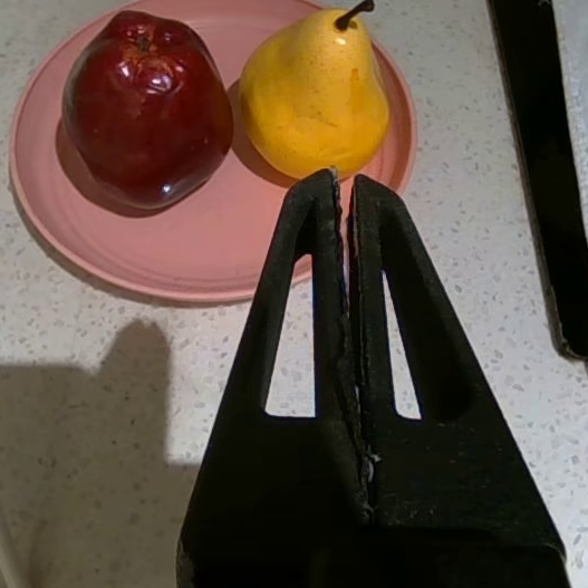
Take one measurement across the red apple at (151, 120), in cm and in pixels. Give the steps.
Actual size ≈ 7.5 cm
Edge pixels: (71, 67), (219, 165)
Size in the image = √((219 − 71)² + (165 − 67)²) = 178 px
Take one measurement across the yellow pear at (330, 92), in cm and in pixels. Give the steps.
Actual size ≈ 6.7 cm
Edge pixels: (240, 108), (383, 83)
Size in the image = √((383 − 240)² + (108 − 83)²) = 145 px
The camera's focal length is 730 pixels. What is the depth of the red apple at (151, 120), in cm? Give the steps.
Distance from the camera = focal length × actual size / size in the image = 730 × 7.5 / 178 = 30.8 cm
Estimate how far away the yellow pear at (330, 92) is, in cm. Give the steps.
Distance from the camera = focal length × actual size / size in the image = 730 × 6.7 / 145 = 33.7 cm
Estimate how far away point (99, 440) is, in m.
0.301
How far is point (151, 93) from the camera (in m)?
0.294
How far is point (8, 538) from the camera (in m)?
0.279
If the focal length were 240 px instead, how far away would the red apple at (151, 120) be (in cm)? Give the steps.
Distance from the camera = focal length × actual size / size in the image = 240 × 7.5 / 178 = 10.1 cm
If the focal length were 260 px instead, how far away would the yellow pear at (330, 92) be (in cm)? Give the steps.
Distance from the camera = focal length × actual size / size in the image = 260 × 6.7 / 145 = 12.0 cm
